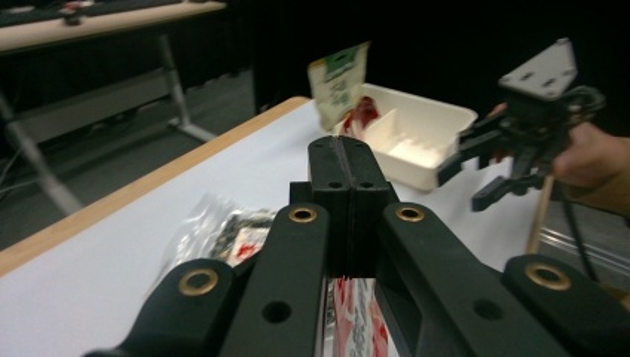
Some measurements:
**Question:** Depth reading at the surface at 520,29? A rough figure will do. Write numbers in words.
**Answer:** eighty-three centimetres

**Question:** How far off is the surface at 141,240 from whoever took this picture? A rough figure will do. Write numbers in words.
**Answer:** forty-three centimetres

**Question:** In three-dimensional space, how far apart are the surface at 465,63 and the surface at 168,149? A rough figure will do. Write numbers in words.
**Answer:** one hundred fifty-eight centimetres

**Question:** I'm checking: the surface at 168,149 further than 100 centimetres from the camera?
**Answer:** yes

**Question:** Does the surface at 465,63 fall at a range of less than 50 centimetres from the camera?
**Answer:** no

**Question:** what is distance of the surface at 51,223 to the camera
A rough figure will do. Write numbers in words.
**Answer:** one hundred thirty-nine centimetres

